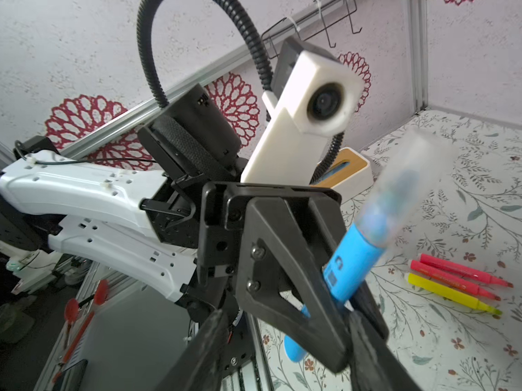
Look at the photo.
Query: What is the Euclidean distance from the gripper fingertips to the translucent pen cap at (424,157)?
A. 16.0 cm
B. 3.8 cm
C. 32.8 cm
D. 7.8 cm
Result: D. 7.8 cm
Query: Ignoring left-right and up-down, how far ahead of the fingers along the approach axis is the yellow pen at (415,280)?
A. 9.5 cm
B. 21.5 cm
C. 14.3 cm
Result: B. 21.5 cm
Query: Which way should I jog the tool to line it up with the yellow pen, left or right?
A. right
B. left
Result: A. right
